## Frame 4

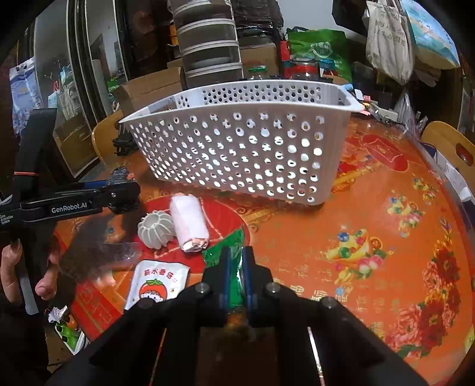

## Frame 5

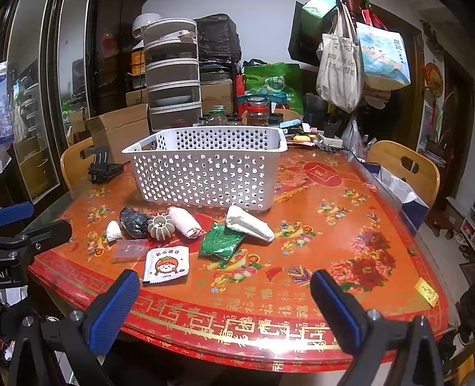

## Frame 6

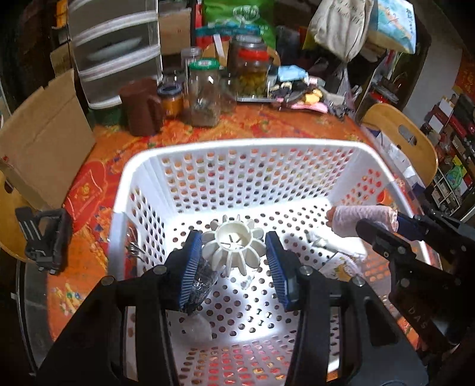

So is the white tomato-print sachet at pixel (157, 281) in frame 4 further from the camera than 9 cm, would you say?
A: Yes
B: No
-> A: Yes
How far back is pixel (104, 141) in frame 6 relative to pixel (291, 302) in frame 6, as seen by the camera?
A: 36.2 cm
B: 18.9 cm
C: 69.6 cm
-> A: 36.2 cm
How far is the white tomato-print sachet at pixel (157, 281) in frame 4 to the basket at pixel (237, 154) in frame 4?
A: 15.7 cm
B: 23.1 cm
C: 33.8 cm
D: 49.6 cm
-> A: 15.7 cm
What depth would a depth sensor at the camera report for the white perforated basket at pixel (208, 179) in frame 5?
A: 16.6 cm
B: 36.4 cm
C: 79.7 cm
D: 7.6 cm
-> B: 36.4 cm
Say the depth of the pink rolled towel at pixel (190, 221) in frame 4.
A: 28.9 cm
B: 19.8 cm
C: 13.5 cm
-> B: 19.8 cm
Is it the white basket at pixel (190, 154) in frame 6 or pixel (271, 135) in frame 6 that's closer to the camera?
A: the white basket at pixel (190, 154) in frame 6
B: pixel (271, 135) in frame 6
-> A: the white basket at pixel (190, 154) in frame 6
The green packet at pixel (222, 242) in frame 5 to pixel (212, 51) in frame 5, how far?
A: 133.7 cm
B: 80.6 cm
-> A: 133.7 cm
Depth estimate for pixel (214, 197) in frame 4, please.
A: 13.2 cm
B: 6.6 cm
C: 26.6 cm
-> C: 26.6 cm
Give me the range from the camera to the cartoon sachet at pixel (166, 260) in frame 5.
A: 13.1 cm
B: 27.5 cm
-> B: 27.5 cm
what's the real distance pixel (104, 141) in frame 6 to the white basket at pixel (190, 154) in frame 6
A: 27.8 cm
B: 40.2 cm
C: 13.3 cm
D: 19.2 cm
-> B: 40.2 cm
